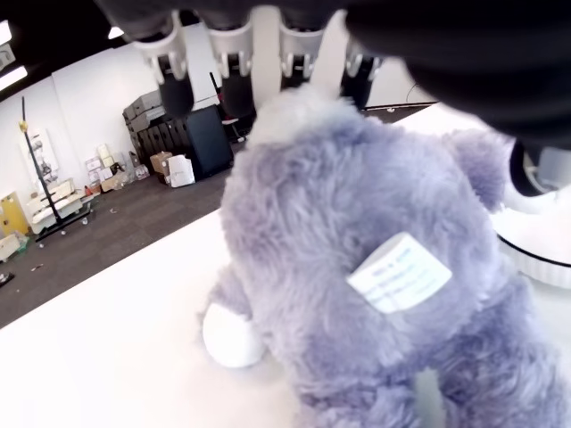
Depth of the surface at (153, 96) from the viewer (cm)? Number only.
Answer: 509
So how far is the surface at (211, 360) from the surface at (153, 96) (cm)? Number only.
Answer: 552
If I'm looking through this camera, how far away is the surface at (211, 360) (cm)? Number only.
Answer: 25
